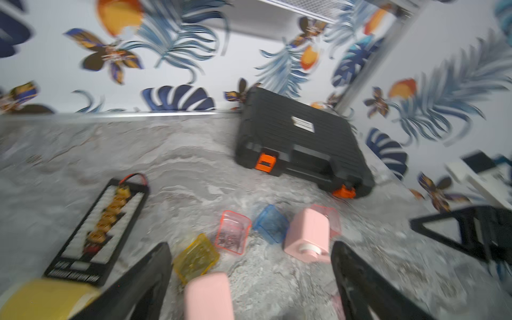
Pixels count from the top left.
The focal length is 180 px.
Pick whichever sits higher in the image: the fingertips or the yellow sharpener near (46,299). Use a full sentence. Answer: The fingertips are higher in the image.
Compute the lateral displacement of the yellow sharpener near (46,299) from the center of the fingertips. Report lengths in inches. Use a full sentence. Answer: Seen from the wrist camera, the yellow sharpener near (46,299) is offset from the fingertips by 7.7 inches to the left.
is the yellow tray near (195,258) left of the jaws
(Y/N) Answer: Y
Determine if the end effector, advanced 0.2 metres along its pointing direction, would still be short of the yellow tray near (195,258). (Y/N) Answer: N
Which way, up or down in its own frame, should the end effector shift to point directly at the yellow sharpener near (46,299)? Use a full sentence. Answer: To aim directly at the yellow sharpener near (46,299), the end effector must shift, in its own frame, down.
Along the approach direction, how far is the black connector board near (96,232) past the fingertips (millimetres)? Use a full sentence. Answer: Along the gripper's pointing direction, the black connector board near (96,232) lies ahead of the fingertips by 123 millimetres.
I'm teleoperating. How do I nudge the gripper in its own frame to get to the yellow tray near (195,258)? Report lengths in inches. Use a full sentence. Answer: In the end effector's own frame, reaching the yellow tray near (195,258) takes a move of 3.7 inches to the left, 7.7 inches down and 5.0 inches forward.
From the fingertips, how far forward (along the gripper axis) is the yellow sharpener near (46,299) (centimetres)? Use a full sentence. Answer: In the pointing direction, the distance still to close between the jaws and the yellow sharpener near (46,299) is 3.0 centimetres.
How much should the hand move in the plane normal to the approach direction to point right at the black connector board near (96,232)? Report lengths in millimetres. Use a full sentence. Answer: To center the black connector board near (96,232) on the tool axis, the gripper moves 230 millimetres to the left and 132 millimetres down.
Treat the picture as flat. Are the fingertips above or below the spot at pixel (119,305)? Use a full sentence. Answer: In the picture, the fingertips are above the spot at pixel (119,305).
